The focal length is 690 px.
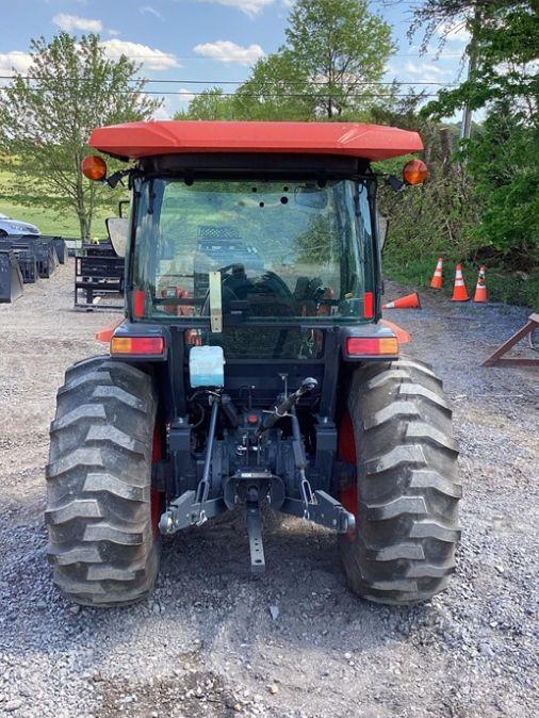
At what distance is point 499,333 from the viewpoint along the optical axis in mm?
10818

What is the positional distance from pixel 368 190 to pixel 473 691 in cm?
221

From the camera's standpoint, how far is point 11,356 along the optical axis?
8.45m

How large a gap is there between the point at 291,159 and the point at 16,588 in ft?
7.96

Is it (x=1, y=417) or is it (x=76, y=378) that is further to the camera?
(x=1, y=417)

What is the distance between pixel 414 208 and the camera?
17356 mm

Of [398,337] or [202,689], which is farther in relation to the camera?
[398,337]

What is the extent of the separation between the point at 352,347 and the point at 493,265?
13.0m

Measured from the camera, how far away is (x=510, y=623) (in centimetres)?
318

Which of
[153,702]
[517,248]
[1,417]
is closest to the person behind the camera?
[153,702]

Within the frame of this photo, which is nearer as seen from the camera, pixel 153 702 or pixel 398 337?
pixel 153 702

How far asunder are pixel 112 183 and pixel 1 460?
264 cm

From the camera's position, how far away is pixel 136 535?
294 cm

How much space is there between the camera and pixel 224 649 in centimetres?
295

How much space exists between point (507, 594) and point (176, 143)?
2623 millimetres

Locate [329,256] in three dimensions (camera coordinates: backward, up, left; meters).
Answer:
(-3.38, 0.50, -0.29)

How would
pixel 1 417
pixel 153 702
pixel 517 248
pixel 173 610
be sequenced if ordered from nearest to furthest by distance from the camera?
pixel 153 702, pixel 173 610, pixel 1 417, pixel 517 248

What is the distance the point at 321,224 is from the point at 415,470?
1241mm

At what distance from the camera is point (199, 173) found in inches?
126

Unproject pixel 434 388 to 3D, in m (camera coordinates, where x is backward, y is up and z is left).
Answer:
(-3.36, -0.14, -0.80)

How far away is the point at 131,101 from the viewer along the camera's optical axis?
812 inches

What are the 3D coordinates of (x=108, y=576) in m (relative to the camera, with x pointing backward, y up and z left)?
(-2.92, -0.91, 0.68)

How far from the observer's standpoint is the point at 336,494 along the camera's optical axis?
11.5 feet
